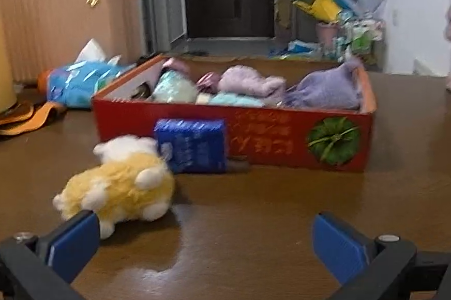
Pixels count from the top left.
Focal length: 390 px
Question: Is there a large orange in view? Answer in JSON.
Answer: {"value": false}

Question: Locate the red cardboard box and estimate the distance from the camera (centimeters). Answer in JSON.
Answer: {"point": [258, 135], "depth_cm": 41.0}

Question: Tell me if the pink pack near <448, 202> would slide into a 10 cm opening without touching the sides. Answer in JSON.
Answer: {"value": null}

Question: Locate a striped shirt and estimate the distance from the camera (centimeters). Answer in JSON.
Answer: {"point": null, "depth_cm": null}

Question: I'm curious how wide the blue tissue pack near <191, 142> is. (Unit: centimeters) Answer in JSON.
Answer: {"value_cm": 7.2}

